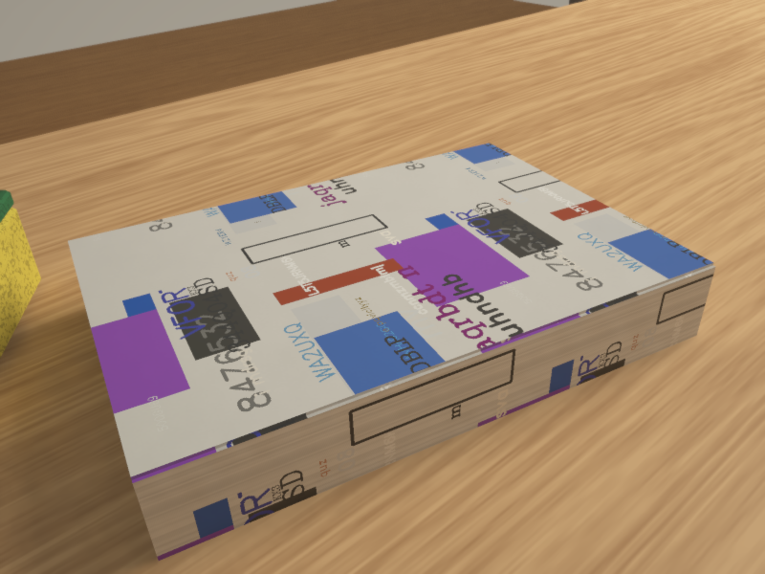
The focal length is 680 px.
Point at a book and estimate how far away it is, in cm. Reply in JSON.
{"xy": [361, 326], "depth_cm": 19.1}
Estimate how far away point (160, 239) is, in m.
0.238
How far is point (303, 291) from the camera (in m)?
0.208
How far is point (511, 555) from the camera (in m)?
0.160
